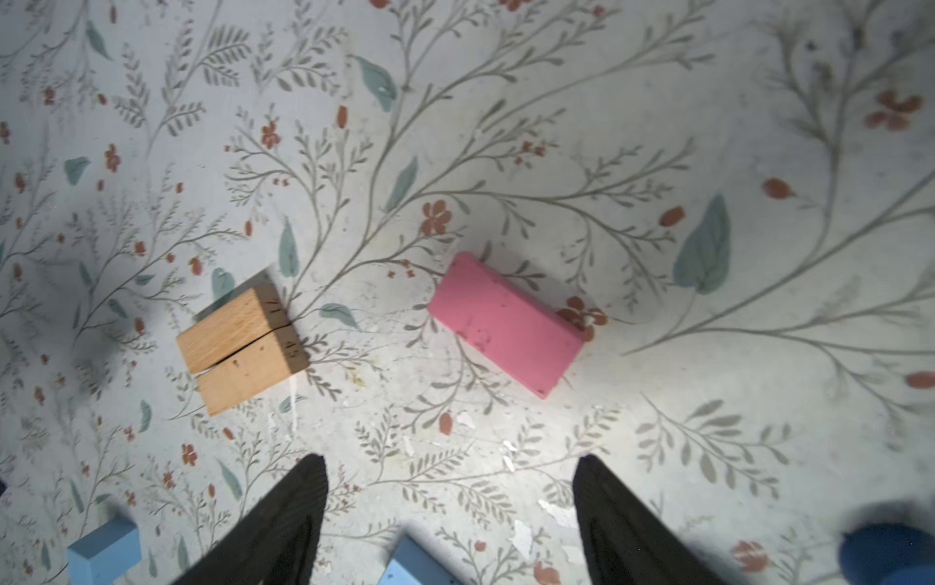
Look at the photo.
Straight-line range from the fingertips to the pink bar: 0.057 m.
